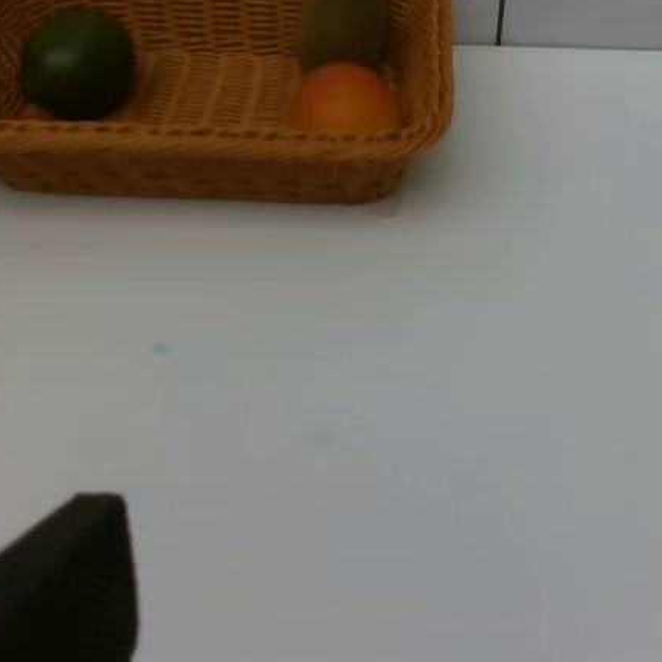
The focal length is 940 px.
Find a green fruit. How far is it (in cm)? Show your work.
Location: (79, 61)
Edge pixels: (22, 63), (135, 63)
Size in the image = 135 - 22 = 113 px
Actual size ≈ 6.6 cm
Distance from the camera = focal length × actual size / size in the image = 940 × 6.6 / 113 = 54.9 cm
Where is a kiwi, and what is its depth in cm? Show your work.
Location: (344, 10)
Edge pixels: (301, 18), (386, 18)
Size in the image = 386 - 301 = 85 px
Actual size ≈ 5.5 cm
Distance from the camera = focal length × actual size / size in the image = 940 × 5.5 / 85 = 60.8 cm
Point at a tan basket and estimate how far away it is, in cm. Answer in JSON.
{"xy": [200, 131], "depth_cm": 51.7}
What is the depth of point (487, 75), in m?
0.672
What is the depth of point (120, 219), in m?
0.549
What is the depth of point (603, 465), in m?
0.447
